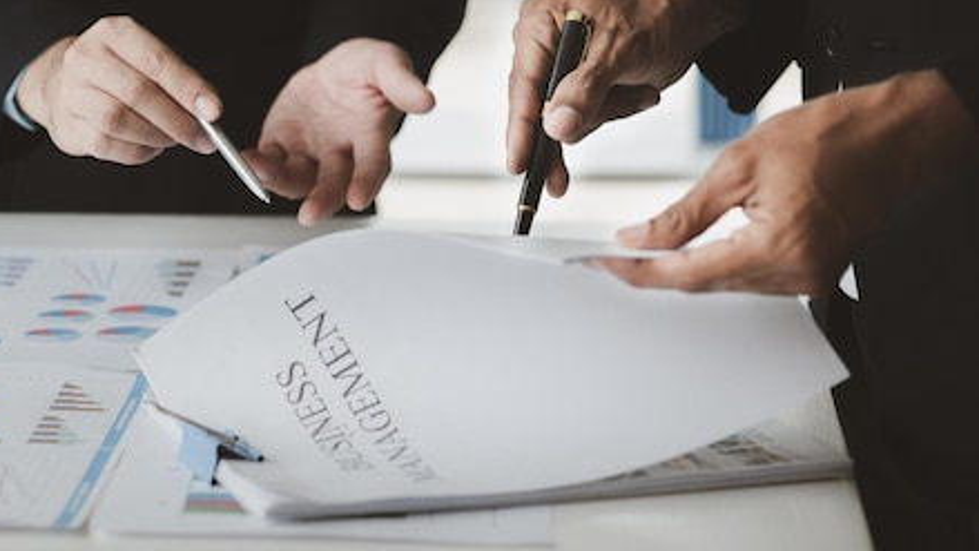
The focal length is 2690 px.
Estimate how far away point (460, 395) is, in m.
1.16
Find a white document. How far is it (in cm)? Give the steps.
Location: (464, 371)
Edge pixels: (150, 378), (839, 364)
Size in the image = sqrt((839 - 150)**2 + (378 - 364)**2) = 689 px
Actual size ~ 29.3 cm
Depth = focal length * actual size / size in the image = 2690 * 29.3 / 689 = 114.4 cm
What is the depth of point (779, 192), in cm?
108.4
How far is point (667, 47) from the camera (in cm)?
138.5
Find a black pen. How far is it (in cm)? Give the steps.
Location: (543, 137)
Edge pixels: (520, 233), (578, 12)
Size in the image = sqrt((578 - 520)**2 + (233 - 12)**2) = 228 px
Actual size ~ 11.3 cm
Depth = focal length * actual size / size in the image = 2690 * 11.3 / 228 = 133.3 cm
